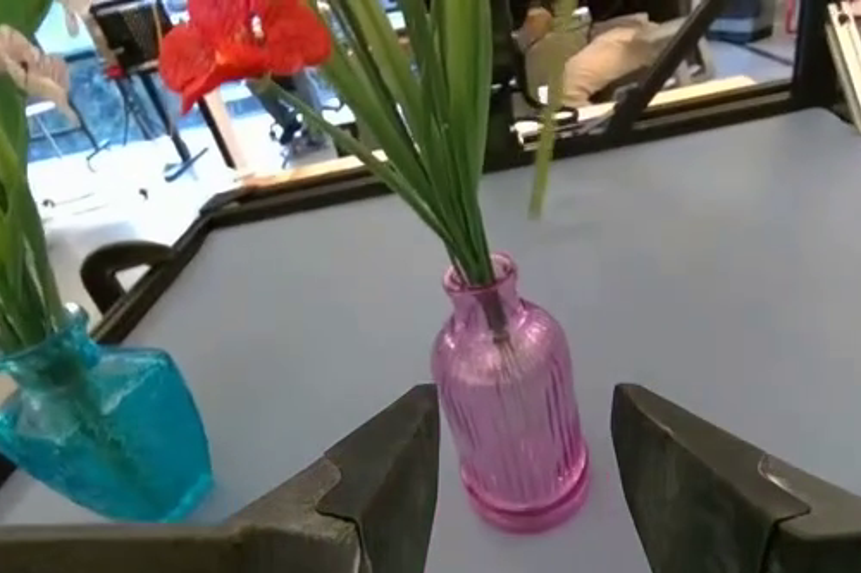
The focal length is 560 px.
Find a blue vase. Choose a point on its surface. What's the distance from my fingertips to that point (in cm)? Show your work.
Where the fingertips would meet: pixel (525, 412), depth ≈ 11.0 cm
Blue vase: pixel (90, 422), depth ≈ 26.3 cm
Forward = object depth − fingertip depth = 26.3 − 11.0 = 15.3 cm
Right of the fingertips ≈ -19.3 cm
Down from the fingertips ≈ 3.2 cm
Total distance = √(forward² + right² + down²) = √(15.3² + (-19.3)² + 3.2²) = 24.8 cm
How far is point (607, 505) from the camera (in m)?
0.28
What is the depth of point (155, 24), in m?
3.27
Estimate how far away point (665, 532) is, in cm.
8.2
